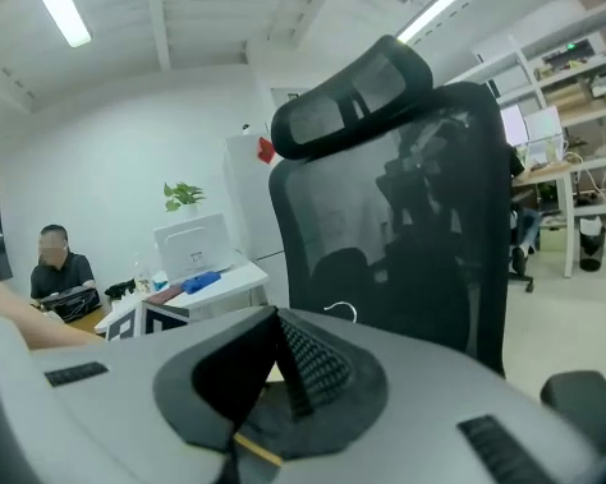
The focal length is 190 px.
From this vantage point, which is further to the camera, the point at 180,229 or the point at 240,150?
the point at 240,150

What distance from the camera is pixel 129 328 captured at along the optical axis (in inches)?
4.37

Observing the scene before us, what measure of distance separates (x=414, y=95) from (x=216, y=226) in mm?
737

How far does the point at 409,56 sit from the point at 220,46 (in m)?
2.30

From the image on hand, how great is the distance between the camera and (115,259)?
3.948ft

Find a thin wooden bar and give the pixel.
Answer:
(258,448)

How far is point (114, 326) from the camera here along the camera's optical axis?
0.12 meters

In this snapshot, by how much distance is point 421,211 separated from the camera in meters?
0.30

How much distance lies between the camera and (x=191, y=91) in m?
1.31

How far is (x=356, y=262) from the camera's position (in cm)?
37.5

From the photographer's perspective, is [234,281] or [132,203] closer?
[234,281]

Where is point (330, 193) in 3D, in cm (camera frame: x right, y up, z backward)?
(6.1, 10.3, -40.6)

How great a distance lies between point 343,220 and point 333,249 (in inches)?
2.53

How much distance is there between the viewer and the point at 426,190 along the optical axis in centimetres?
28.6

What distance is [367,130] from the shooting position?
1.113 ft

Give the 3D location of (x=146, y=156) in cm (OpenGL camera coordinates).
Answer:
(-135.1, 71.6, -123.1)

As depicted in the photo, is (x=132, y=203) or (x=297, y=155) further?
(x=132, y=203)

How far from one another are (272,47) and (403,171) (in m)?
2.30
